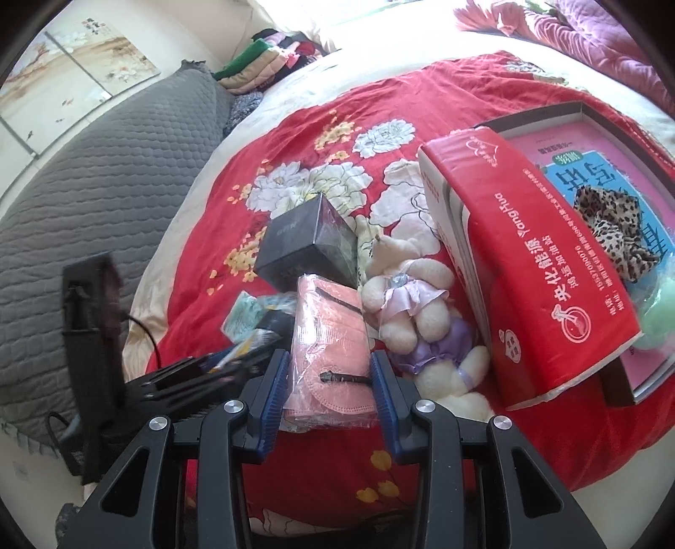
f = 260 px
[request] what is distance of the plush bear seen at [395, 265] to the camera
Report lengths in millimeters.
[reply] 196 millimeters
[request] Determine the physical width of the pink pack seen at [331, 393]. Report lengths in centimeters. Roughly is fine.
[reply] 4 centimeters
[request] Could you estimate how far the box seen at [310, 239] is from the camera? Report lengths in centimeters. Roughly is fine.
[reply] 21 centimeters
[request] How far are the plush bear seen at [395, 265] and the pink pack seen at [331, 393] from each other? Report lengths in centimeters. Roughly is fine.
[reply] 12 centimeters
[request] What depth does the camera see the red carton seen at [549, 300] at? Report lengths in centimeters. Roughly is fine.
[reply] 8 centimeters
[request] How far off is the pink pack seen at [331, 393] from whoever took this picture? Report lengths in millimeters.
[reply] 104 millimeters
